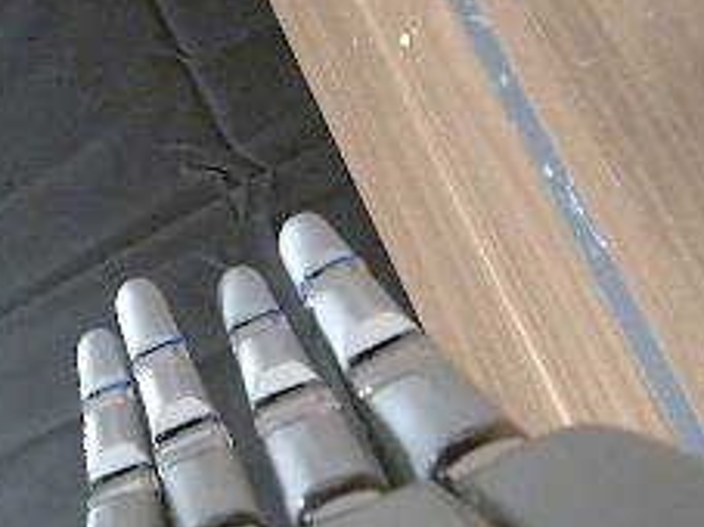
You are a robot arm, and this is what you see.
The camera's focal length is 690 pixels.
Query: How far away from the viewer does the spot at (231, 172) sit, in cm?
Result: That's 58.2cm.
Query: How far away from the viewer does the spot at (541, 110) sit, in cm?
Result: That's 30.3cm.
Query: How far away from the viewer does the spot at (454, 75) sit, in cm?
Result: That's 35.7cm.
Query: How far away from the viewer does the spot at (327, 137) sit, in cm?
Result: That's 59.6cm.
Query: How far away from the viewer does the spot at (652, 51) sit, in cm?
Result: That's 24.0cm.
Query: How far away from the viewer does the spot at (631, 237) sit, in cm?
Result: That's 28.4cm.
